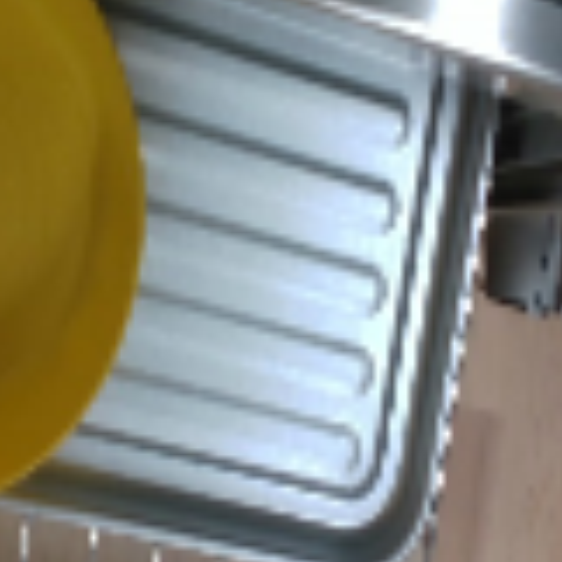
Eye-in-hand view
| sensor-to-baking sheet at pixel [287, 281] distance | 29 cm |
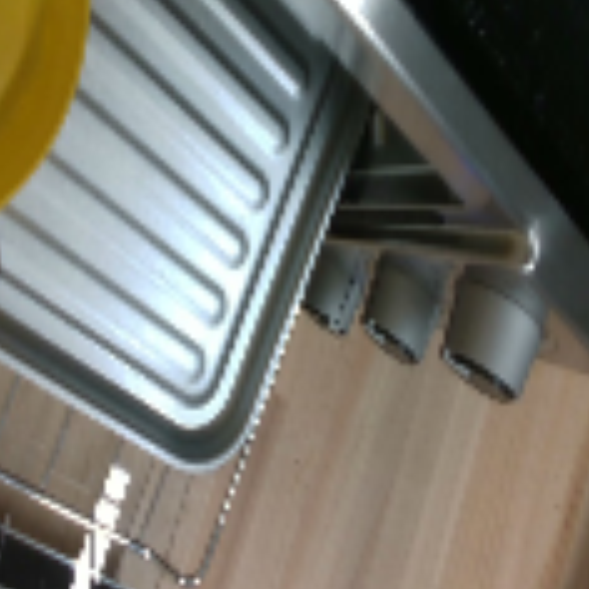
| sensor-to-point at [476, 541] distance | 48 cm |
